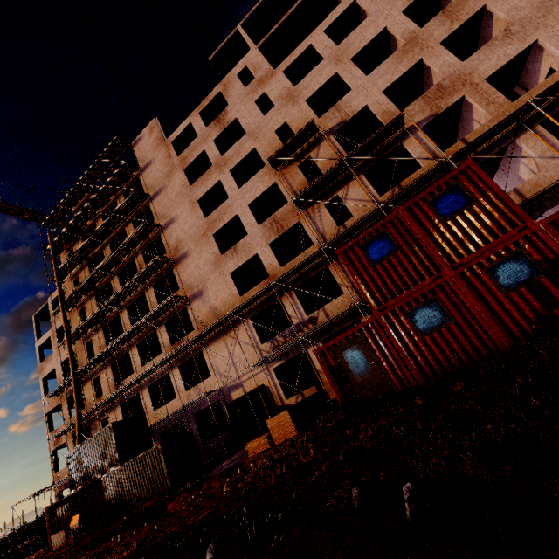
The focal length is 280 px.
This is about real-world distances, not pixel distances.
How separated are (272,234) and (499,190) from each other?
47.7 feet

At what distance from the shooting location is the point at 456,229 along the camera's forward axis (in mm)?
8414

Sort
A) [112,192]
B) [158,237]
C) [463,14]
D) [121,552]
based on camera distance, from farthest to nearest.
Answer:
[112,192]
[158,237]
[463,14]
[121,552]

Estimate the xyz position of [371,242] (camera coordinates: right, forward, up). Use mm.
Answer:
(3147, 9547, 1268)

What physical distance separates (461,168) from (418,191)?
8.40 m

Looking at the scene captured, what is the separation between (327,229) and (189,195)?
1390cm

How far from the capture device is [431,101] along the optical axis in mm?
17047

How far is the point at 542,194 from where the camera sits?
518 inches

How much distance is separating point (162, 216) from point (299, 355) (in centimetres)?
1831

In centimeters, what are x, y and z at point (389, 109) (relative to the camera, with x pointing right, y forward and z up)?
(713, 1819, 1105)

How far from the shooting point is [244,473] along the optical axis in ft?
33.3

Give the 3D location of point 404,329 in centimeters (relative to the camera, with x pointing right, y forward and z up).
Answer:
(388, 866, -156)

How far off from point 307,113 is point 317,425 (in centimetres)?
2084

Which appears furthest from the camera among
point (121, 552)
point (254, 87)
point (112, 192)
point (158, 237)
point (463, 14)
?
point (112, 192)

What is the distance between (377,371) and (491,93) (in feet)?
56.9

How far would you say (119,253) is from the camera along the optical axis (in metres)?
27.3

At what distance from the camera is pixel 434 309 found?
329 inches

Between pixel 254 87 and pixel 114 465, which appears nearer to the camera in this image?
pixel 114 465

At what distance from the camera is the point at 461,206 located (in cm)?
845

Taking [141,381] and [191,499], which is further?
[141,381]

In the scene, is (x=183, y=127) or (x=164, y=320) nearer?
(x=164, y=320)

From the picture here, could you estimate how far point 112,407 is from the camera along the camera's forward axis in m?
26.1

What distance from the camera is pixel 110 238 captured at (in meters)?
30.3
